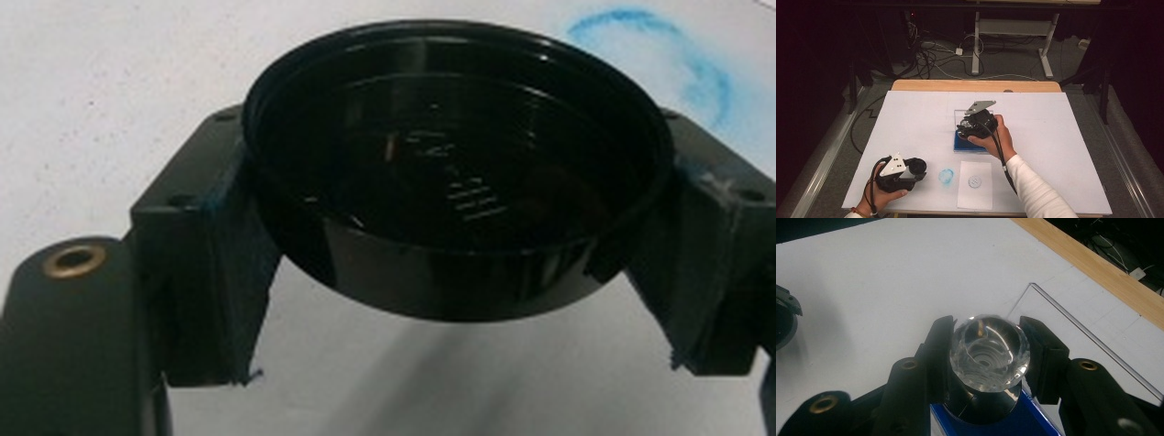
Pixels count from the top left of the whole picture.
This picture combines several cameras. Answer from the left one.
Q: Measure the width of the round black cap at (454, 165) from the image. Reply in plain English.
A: In reality, the round black cap at (454, 165) is 5.8 cm wide.
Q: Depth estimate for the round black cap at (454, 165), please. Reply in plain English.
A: The camera sees the round black cap at (454, 165) at a depth of 10.0 cm.
